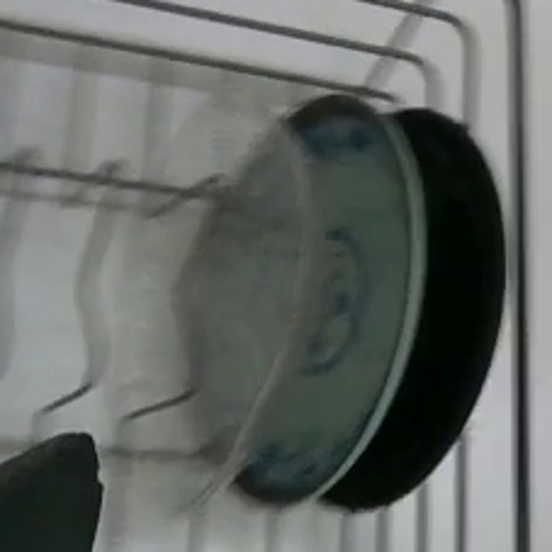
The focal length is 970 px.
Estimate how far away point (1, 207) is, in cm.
39.5
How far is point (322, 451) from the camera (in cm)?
32.4
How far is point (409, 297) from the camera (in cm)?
28.9
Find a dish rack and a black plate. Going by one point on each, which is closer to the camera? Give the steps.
Dish rack: pixel (6, 52), depth ≈ 41.0 cm
Black plate: pixel (434, 402), depth ≈ 30.2 cm
Comparison: 30.2 < 41.0
Closer to the camera: black plate
